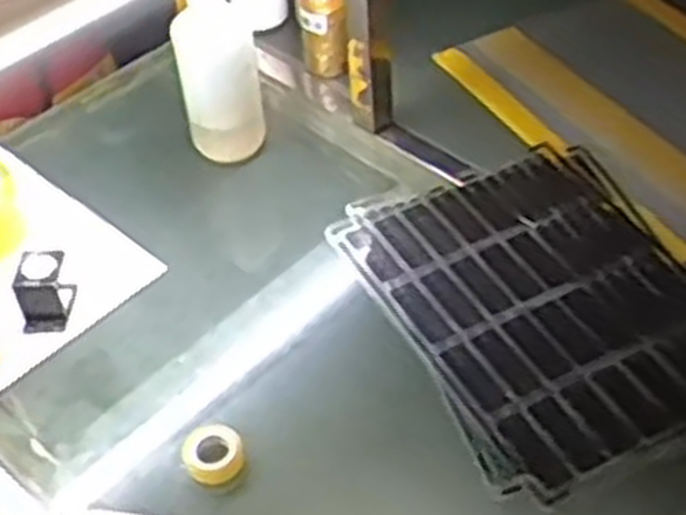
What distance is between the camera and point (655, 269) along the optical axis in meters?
0.920

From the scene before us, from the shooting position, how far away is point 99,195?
1.037 metres

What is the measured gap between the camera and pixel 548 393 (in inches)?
32.24

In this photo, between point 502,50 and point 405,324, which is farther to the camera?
point 502,50

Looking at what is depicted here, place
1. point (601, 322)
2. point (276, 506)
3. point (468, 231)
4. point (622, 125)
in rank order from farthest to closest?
point (622, 125), point (468, 231), point (601, 322), point (276, 506)

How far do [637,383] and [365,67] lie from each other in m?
0.406

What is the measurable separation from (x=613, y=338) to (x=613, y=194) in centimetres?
18.0

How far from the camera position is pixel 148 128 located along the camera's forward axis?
3.402ft

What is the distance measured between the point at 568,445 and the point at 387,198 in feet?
1.041

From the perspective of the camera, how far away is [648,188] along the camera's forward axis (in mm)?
983

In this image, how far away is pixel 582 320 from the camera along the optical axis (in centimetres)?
87.8

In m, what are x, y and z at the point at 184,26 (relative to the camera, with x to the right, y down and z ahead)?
(-0.144, -0.210, 0.955)

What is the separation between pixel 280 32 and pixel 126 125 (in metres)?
0.272

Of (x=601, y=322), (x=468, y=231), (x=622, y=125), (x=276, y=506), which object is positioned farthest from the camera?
(x=622, y=125)

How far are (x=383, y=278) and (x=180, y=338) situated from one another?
18.3 cm

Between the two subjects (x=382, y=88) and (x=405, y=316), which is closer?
(x=405, y=316)

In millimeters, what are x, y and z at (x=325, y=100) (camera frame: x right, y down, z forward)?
(-19, -175, 1169)

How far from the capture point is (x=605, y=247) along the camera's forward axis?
36.96 inches

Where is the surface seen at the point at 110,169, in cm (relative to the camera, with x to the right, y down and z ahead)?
(-23.1, -8.7, 104.0)

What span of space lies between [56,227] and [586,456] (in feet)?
1.763

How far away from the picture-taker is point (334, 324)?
34.59 inches

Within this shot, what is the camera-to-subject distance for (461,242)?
0.951 m

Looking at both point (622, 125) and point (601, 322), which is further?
point (622, 125)
